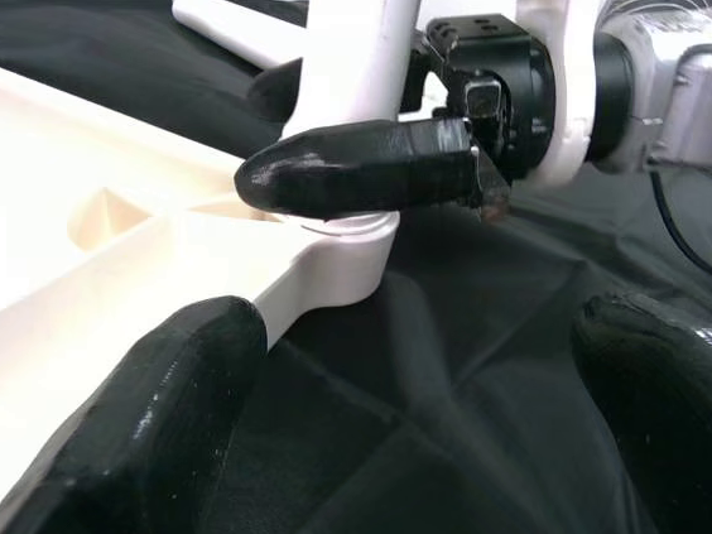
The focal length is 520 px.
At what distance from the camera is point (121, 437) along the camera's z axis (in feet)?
0.191

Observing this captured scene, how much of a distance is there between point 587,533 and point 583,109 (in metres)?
0.136

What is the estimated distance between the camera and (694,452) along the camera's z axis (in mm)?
64

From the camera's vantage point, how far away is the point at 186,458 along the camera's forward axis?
6.6cm

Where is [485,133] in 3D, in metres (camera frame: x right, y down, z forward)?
(0.042, -0.043, 0.164)

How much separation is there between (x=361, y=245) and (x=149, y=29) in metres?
0.364

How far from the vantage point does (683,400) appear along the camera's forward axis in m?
0.066

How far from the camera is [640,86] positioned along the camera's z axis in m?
0.166

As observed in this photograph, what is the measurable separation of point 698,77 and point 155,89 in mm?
313

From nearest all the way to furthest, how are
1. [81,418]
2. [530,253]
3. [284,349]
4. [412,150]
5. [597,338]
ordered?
[81,418], [597,338], [412,150], [284,349], [530,253]

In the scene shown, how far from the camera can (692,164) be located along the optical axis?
179 millimetres

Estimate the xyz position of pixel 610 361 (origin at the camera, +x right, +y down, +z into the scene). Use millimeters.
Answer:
(42, 15, 82)

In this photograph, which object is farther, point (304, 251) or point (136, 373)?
point (304, 251)

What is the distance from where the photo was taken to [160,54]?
0.403 meters

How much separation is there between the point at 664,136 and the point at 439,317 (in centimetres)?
10.9

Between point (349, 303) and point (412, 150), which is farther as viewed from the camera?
point (349, 303)

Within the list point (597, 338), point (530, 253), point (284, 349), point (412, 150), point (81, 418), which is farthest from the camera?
point (530, 253)

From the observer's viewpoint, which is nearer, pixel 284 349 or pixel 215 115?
pixel 284 349

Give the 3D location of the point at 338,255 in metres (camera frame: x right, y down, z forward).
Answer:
(-0.006, -0.004, 0.192)

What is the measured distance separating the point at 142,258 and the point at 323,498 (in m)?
0.096

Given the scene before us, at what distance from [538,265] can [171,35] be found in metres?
0.362

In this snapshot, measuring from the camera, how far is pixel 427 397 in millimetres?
189

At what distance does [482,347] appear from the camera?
0.214m
